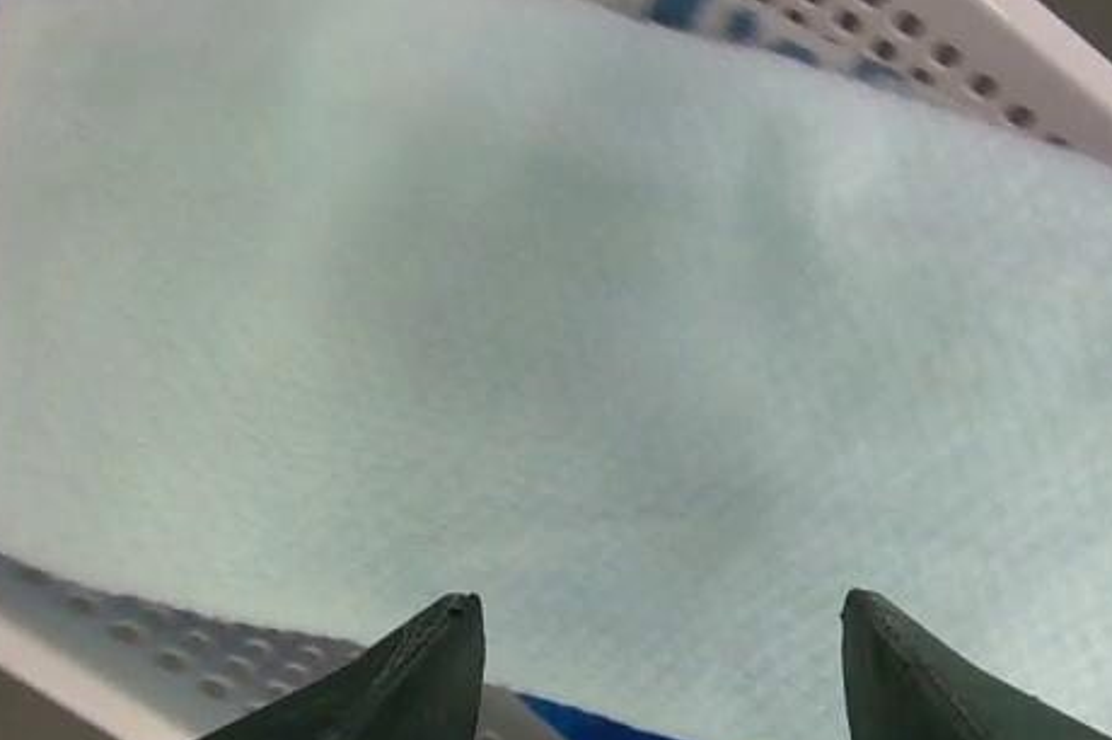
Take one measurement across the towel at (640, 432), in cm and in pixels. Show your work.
True size ≈ 13.3 cm
Edges: (565, 707), (745, 52)
Size in the image = √((745 - 565)² + (707 - 52)²) = 679 px
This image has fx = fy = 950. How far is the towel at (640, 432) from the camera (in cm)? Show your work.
Depth = focal length × true size / size in the image = 950 × 13.3 / 679 = 18.6 cm
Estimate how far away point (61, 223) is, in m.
0.174
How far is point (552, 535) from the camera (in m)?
0.193
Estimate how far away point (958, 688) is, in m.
0.102
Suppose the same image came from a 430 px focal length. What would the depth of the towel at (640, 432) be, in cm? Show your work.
Depth = focal length × true size / size in the image = 430 × 13.3 / 679 = 8.4 cm
